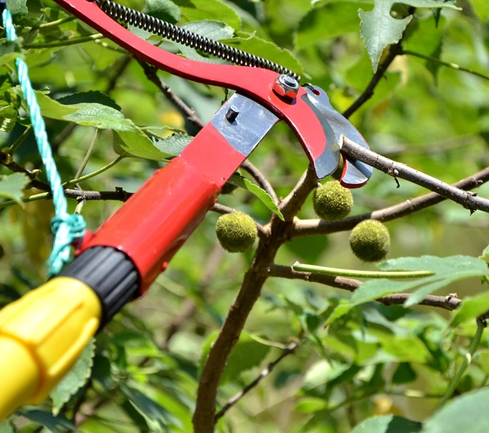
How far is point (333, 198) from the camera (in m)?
0.90
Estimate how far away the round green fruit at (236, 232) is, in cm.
89.0
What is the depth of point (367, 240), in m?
0.91
